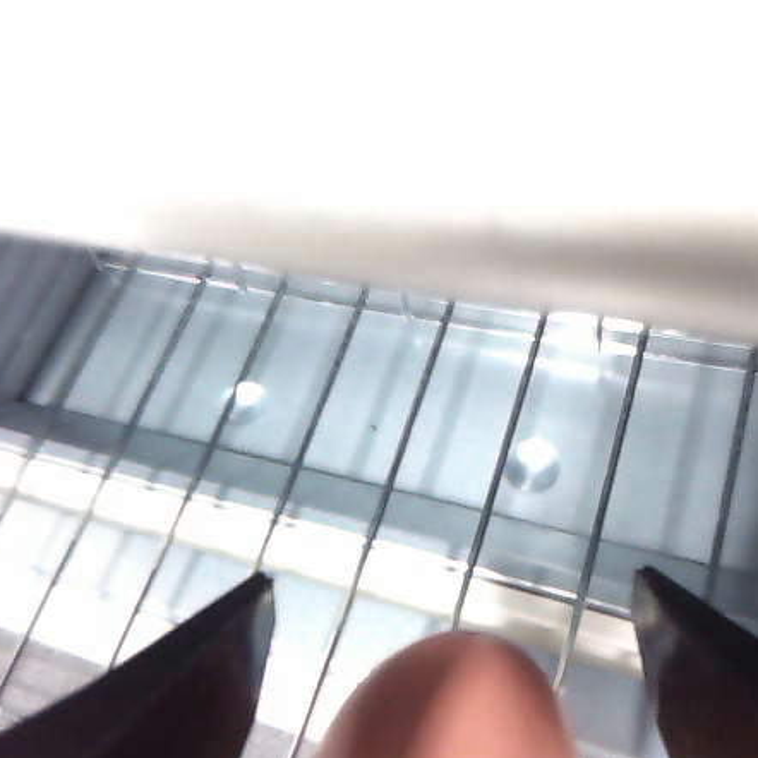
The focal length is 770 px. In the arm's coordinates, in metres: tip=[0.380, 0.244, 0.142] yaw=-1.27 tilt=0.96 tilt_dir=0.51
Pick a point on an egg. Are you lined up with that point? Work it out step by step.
Egg: pixel (439, 739)
Spot straight below the gripper: (495, 640)
Gap right in the picture ~ -0.007 m
Gap up in the picture ~ -0.019 m
Picture right, in the arm's axes = (cos(yaw), sin(yaw)) = (cos(-1.27), sin(-1.27)) = (0.296, -0.955)
Picture up, in the arm's axes = (-sin(yaw), cos(yaw)) = (0.955, 0.296)
Move = gap right * picture right + gap up * picture up = -0.007 * (0.296, -0.955) + (-0.019) * (0.955, 0.296) = (-0.020, 0.001) m
Target = tip + move = (0.380, 0.244) + (-0.020, 0.001) = (0.360, 0.245) m
Distance to move = sqrt((-0.020)**2 + 0.001**2) = 0.02002 m
Lined up (within 0.02 m)? 0.02002 >= 0.02, so no
